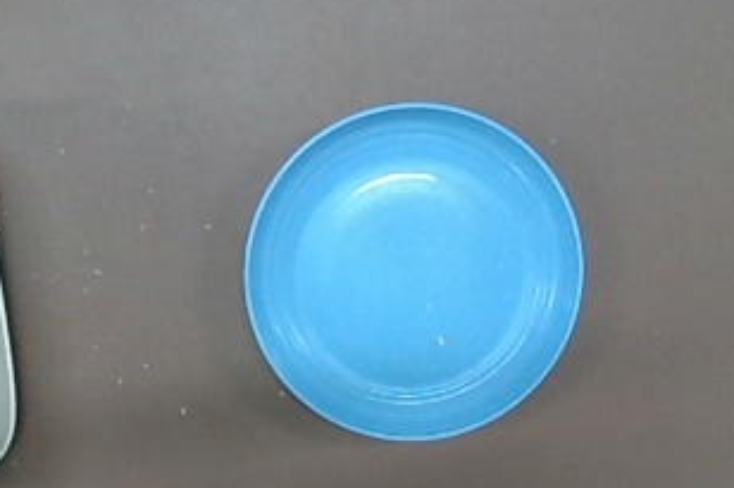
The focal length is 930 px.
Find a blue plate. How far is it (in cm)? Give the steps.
Location: (415, 244)
Endpoints: (246, 271), (582, 271)
Apparent span = 582 - 246 = 336 px
Real span ~ 19.8 cm
Distance = focal length * real span / apparent span = 930 * 19.8 / 336 = 54.8 cm
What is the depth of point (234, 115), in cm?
54.7
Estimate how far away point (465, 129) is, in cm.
53.3
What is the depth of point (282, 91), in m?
0.545
